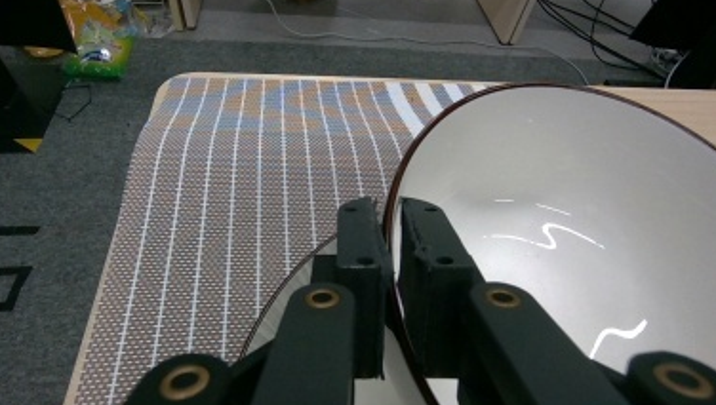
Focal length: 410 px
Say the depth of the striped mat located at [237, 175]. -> Depth: 21.1 centimetres.
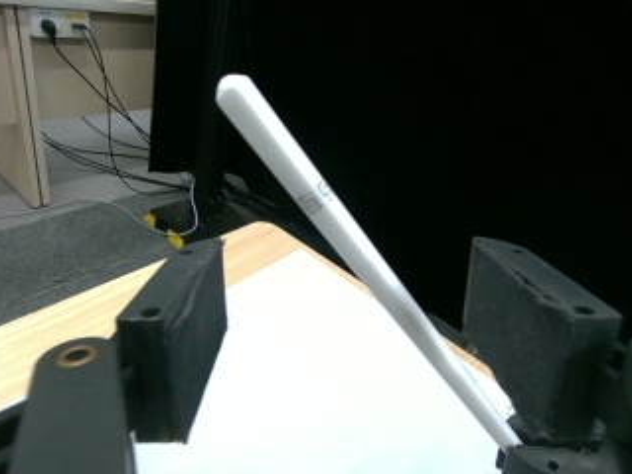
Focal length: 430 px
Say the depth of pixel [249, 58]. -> Depth: 136.9 centimetres.
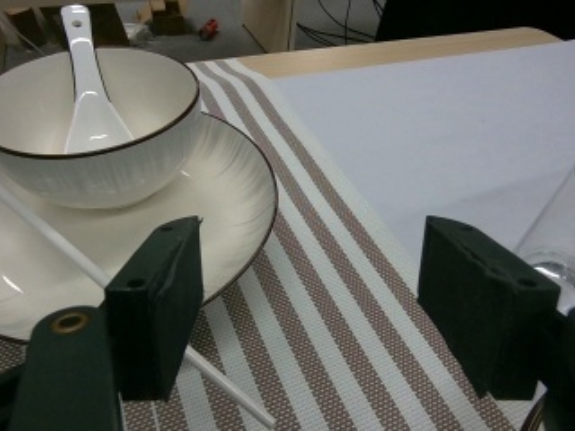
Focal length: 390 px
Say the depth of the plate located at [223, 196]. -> Depth: 25.5 centimetres.
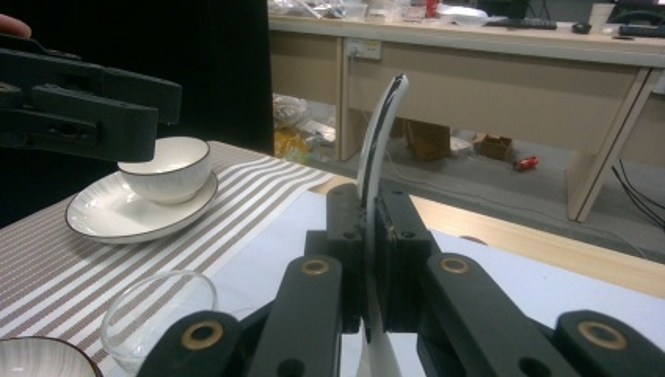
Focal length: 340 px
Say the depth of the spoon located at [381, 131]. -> Depth: 8.3 centimetres.
